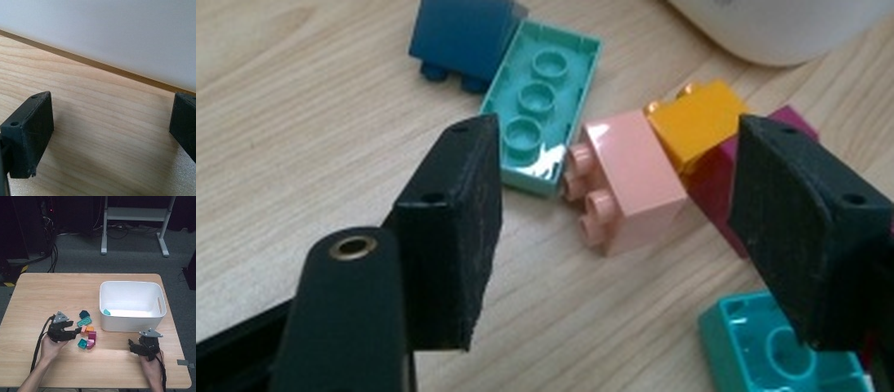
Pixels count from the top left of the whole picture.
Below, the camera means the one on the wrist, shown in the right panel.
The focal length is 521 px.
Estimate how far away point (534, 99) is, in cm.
18.3
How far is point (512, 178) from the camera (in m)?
0.164
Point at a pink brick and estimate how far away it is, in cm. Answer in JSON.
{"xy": [630, 187], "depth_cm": 14.2}
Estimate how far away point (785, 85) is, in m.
0.212
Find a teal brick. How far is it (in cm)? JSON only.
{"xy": [778, 366], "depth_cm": 13.0}
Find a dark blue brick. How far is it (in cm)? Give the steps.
Pixel: (459, 29)
Endpoints: (417, 23), (504, 49)
Size in the image = √((504 - 417)² + (49 - 23)²) = 91 px
Real size ≈ 3.1 cm
Depth = focal length · real size / size in the image = 521 · 3.1 / 91 = 17.7 cm
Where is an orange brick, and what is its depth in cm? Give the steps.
Pixel: (702, 118)
Endpoints: (682, 89), (715, 145)
Size in the image = √((715 - 682)² + (145 - 89)²) = 65 px
Real size ≈ 2.0 cm
Depth = focal length · real size / size in the image = 521 · 2.0 / 65 = 16.0 cm
